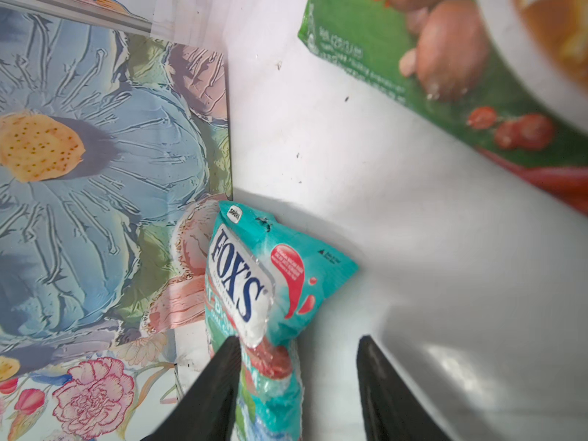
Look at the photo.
**What depth does the camera see pixel (424, 207) at in inches?**
3.1 inches.

**Find the depth of pixel (440, 192). [inches]**
2.9 inches.

**is pixel (580, 33) more distant from the lens than pixel (79, 118)**
No.

**Depth-wise, which is further back, pixel (533, 366) or pixel (373, 318)?**
Pixel (373, 318).

**What's the depth of pixel (398, 193) in this frame in inches?**
3.3 inches.

**Estimate the distance that separates pixel (398, 193) and pixel (373, 318). [inches]**
1.9 inches.

**How far is it from pixel (533, 366) over to pixel (79, 118) in inches?**
8.5 inches.

